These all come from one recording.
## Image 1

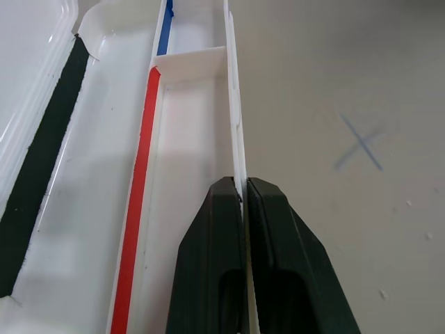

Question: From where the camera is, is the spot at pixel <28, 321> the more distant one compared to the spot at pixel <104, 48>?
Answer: no

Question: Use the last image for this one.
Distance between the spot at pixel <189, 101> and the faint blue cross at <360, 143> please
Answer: about 0.082 m

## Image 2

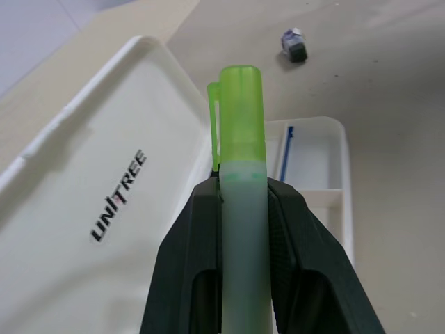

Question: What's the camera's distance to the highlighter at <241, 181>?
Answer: about 0.085 m

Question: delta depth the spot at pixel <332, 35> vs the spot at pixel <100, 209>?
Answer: about 0.134 m

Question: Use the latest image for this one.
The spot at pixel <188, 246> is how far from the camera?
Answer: about 0.063 m

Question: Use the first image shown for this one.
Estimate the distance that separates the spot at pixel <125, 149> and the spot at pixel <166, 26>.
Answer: about 0.082 m

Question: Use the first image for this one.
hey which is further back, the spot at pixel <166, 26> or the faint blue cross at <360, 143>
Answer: the spot at pixel <166, 26>

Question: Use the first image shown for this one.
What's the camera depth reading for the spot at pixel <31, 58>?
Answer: about 0.137 m

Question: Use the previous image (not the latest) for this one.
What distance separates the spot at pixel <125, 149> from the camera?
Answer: about 0.136 m

